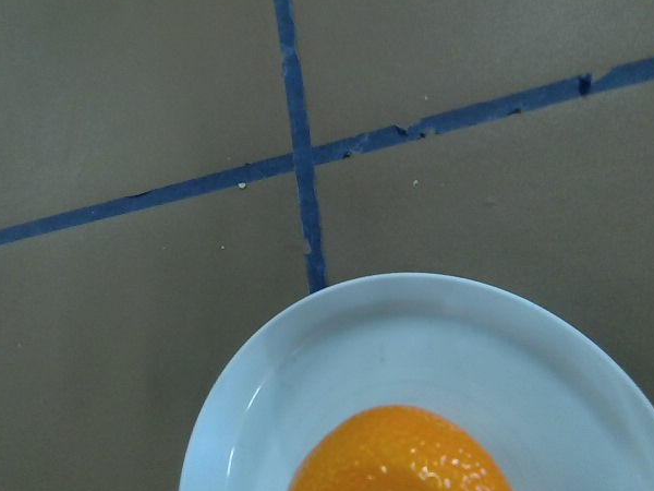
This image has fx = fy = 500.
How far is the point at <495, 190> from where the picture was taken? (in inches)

8in.

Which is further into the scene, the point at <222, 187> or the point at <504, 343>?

The point at <222, 187>.

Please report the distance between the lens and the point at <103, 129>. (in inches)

12in.

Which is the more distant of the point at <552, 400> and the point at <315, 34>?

The point at <315, 34>.

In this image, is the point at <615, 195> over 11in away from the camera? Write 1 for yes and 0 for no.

0

